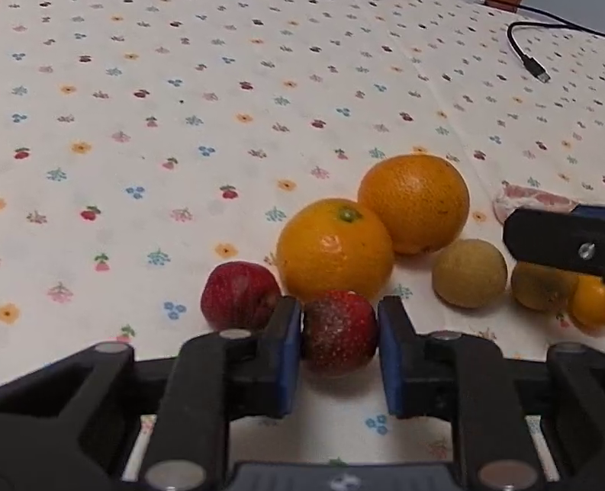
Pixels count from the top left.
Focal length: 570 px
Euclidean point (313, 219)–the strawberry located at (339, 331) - 48 millimeters
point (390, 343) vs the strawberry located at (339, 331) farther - The strawberry located at (339, 331)
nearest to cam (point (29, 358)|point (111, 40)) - Point (29, 358)
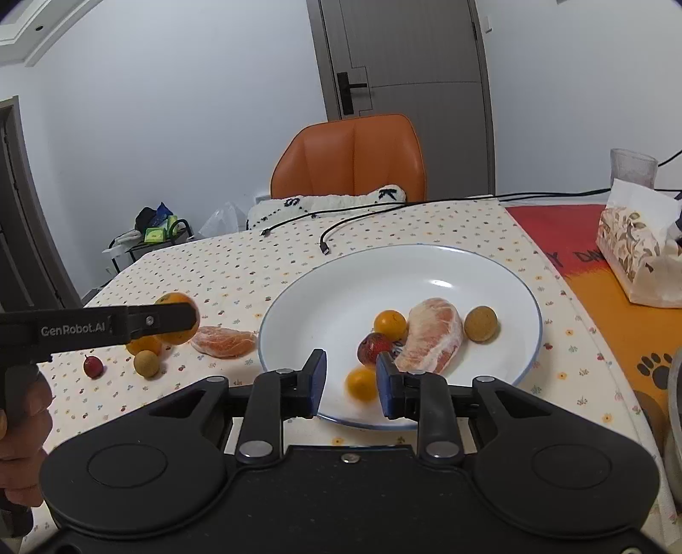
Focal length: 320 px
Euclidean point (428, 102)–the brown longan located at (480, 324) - 1612 millimeters
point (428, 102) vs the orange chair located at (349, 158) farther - Point (428, 102)
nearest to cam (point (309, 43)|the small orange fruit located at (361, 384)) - The small orange fruit located at (361, 384)
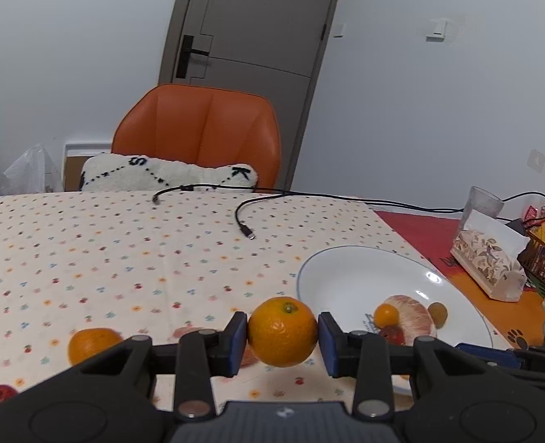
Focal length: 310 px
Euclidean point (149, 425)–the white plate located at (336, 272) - 285 millimeters
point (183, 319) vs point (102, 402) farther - Point (183, 319)
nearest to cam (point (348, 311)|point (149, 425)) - Point (149, 425)
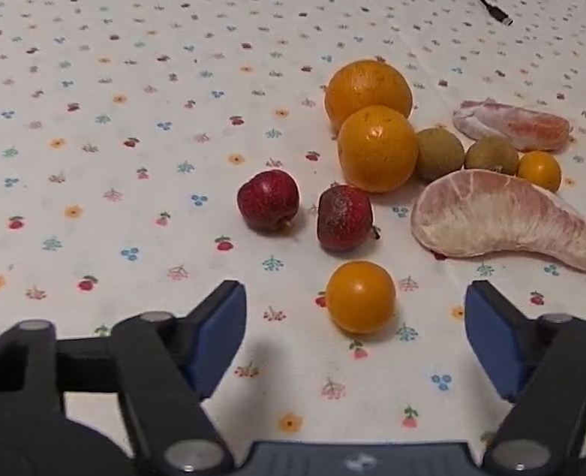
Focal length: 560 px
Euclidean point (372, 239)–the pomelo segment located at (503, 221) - 58 millimeters
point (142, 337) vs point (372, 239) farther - Point (372, 239)
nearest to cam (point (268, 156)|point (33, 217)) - Point (33, 217)
